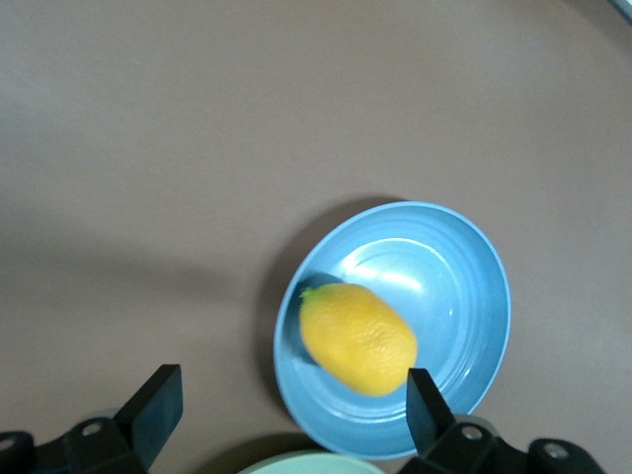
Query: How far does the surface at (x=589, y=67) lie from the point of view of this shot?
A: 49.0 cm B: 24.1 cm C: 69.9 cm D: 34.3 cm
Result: D
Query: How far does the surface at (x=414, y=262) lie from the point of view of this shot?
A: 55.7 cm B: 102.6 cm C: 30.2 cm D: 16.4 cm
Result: C
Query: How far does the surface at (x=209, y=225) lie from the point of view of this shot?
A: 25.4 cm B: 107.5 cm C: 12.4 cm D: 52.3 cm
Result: A
